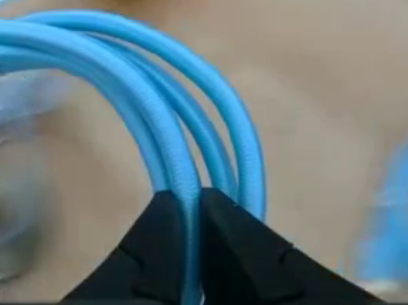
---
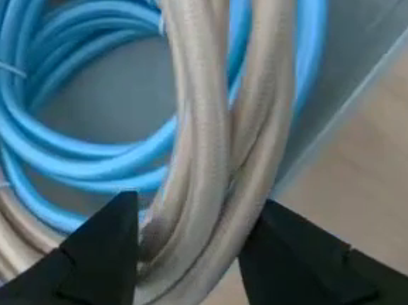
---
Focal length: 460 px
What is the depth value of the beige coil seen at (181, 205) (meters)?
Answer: 0.096 m
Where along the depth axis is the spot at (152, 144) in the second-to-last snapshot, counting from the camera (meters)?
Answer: 0.114 m
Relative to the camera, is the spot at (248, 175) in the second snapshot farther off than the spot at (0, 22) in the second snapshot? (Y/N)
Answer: N
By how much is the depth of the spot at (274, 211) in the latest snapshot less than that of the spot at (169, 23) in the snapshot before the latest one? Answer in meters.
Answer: 0.339 m
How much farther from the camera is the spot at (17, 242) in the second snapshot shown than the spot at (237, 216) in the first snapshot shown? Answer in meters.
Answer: 0.037 m
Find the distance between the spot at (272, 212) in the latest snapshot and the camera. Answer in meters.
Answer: 0.092 m
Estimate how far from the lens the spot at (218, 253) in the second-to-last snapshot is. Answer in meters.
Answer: 0.081 m
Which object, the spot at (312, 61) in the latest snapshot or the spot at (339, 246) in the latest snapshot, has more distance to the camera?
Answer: the spot at (312, 61) in the latest snapshot
